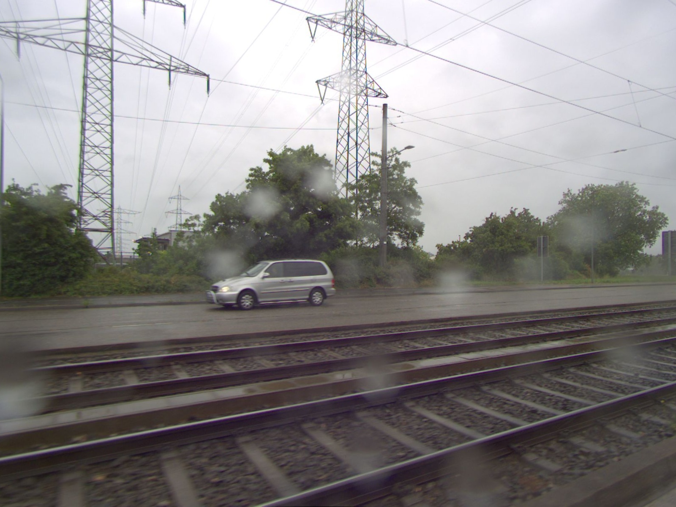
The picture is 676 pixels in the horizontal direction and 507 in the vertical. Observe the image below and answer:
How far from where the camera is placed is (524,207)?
5331 cm

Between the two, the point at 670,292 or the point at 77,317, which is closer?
the point at 77,317

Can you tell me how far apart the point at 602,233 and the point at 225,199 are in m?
70.7

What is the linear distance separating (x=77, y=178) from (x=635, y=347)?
119 feet

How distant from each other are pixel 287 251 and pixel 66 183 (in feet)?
49.0

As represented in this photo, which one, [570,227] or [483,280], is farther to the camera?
[570,227]

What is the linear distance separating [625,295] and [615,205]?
60.0m

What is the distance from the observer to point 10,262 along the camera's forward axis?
16.3 meters

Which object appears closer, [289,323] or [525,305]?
[289,323]

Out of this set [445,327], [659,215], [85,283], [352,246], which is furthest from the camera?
[659,215]

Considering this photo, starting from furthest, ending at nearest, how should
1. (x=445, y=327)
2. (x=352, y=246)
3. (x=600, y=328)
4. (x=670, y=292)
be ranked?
1. (x=352, y=246)
2. (x=670, y=292)
3. (x=600, y=328)
4. (x=445, y=327)

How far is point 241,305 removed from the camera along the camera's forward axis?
48.7ft

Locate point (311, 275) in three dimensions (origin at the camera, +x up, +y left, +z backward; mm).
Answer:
(-815, 1032, -15753)

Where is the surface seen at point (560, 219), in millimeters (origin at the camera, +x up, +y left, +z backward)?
(5789, -39441, -75546)

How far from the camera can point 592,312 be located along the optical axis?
13181 mm

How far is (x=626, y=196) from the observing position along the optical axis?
6979cm

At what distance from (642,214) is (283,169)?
7125 centimetres

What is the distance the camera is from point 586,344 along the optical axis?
27.1ft

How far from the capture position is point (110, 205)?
33.1 m

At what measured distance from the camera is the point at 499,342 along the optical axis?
839 centimetres

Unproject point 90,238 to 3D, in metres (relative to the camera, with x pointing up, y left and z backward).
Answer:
(0.70, 11.52, -18.91)

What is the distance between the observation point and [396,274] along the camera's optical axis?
1075 inches

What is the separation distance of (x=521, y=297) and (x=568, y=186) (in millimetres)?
66640
